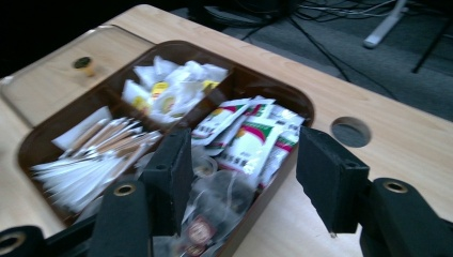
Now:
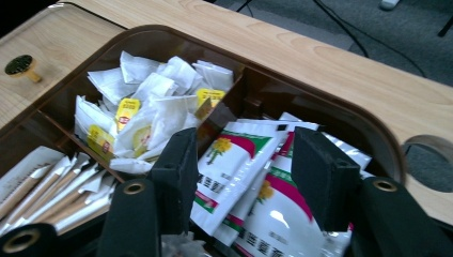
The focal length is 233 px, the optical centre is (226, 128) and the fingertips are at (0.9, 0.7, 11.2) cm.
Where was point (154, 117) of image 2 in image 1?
[177, 92]
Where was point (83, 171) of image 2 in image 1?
[130, 123]
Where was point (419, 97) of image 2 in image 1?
[348, 95]
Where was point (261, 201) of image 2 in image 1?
[237, 139]
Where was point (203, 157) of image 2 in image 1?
[205, 118]
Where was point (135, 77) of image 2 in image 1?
[163, 72]
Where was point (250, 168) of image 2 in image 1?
[231, 118]
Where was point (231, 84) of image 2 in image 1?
[225, 77]
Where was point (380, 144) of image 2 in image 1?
[309, 111]
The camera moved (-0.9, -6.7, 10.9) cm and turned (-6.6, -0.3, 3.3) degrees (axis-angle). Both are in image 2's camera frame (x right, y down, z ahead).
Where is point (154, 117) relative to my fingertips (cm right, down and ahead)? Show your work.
Same point in image 1: (177, 92)
Lens distortion: small
With the camera's turn undone = (177, 92) rotated by (6.6, 0.3, -3.3) degrees = (174, 67)
Disparity in y = 67 - 117 = -50 px
Pixels from centre = 67 - 128 = -61 px
Depth = (focal length × move down - pixels from centre × move ahead) / disparity = (233 × (-6.7) - (-61) × 10.9) / (-50) = (-1561.1 - (-664.9)) / (-50) = -896.2 / (-50) = 17.9 cm
Right of the camera = (x - centre x) × depth / focal length = (154 - 226) × 17.9 / 233 = -5.5 cm
Down from the camera = (y - centre y) × depth / focal length = (117 - 128) × 17.9 / 233 = -0.8 cm
Offset = (right, down, depth) - fingertips = (-5.5, -0.8, 17.9) - (0.9, 0.7, 11.2) = (-6.4, -1.5, 6.7) cm
Between the fingers? no
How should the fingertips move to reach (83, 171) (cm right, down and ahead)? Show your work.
Same point in image 1: (130, 123)
Lens distortion: small
With the camera's turn undone = (130, 123) rotated by (6.6, 0.3, -3.3) degrees = (130, 102)
Disparity in y = 102 - 171 = -69 px
Pixels from centre = 102 - 128 = -26 px
Depth = (focal length × move down - pixels from centre × move ahead) / disparity = (233 × (-6.7) - (-26) × 10.9) / (-69) = (-1561.1 - (-283.4)) / (-69) = -1277.7 / (-69) = 18.5 cm
Right of the camera = (x - centre x) × depth / focal length = (83 - 226) × 18.5 / 233 = -11.4 cm
Down from the camera = (y - centre y) × depth / focal length = (171 - 128) × 18.5 / 233 = 3.4 cm
Offset = (right, down, depth) - fingertips = (-11.4, 3.4, 18.5) - (0.9, 0.7, 11.2) = (-12.3, 2.7, 7.3) cm
Between the fingers? no
